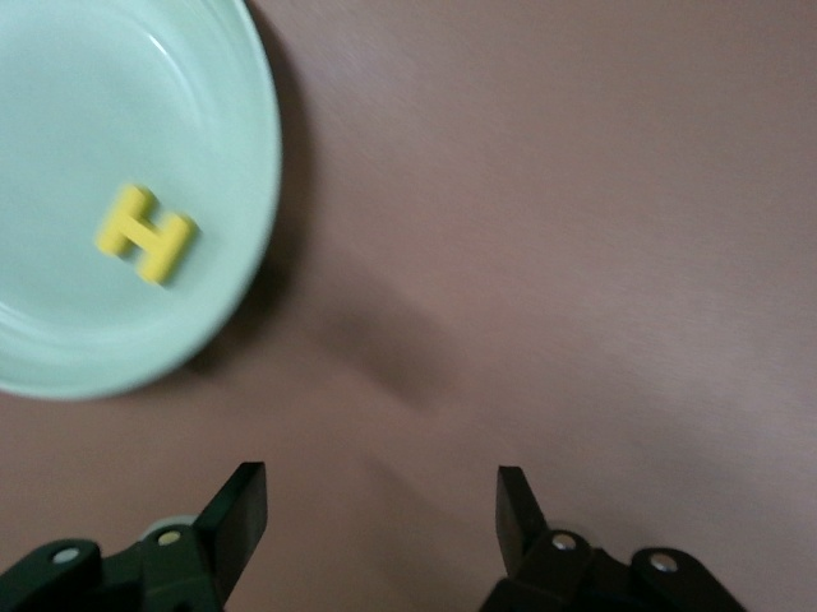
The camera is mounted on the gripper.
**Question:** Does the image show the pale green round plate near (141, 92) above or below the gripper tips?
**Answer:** The pale green round plate near (141, 92) appears above the gripper tips in the image.

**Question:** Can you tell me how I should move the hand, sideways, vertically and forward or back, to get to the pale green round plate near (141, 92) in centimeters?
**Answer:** Roughly 9.9 cm left, 14.7 cm up and 4.6 cm forward.

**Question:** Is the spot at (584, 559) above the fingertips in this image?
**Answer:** No.

